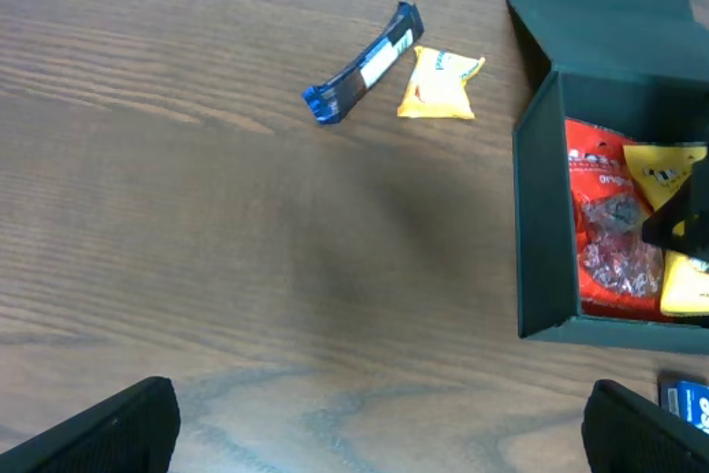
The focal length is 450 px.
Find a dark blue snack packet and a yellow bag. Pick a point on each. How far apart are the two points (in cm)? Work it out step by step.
Dark blue snack packet: at (329, 97), depth ≈ 35.3 cm
Yellow bag: at (436, 100), depth ≈ 36.4 cm
Offset in the image plane ≈ 8.6 cm
Depth offset = 36.4 − 35.3 = 1.1 cm
Straight-line distance = √(offset in the image plane² + depth offset²) = √(8.6² + 1.1²) = 8.7 cm
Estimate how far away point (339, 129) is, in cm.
37.4
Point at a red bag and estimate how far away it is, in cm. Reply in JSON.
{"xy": [618, 260], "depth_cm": 31.0}
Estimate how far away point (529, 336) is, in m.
0.31
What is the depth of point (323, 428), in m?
0.29
